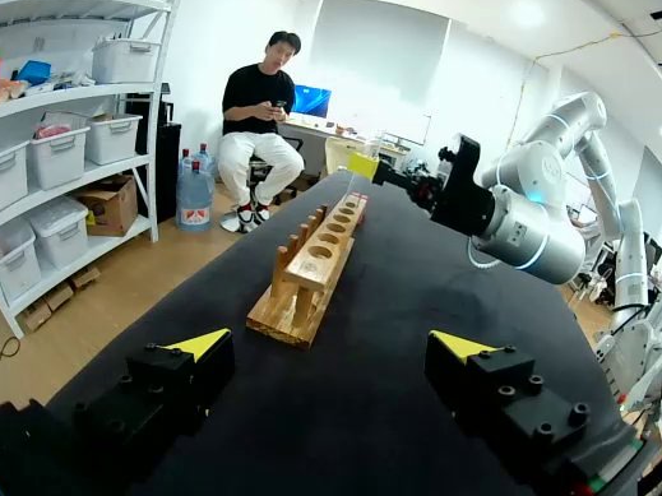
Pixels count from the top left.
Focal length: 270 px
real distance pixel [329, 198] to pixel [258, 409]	0.54 m
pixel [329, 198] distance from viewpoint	0.66 m
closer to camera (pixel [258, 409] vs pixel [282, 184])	pixel [258, 409]
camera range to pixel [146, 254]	1.38 m
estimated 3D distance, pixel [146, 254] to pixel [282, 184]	0.99 m
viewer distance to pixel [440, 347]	0.09 m
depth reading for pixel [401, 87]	2.42 m
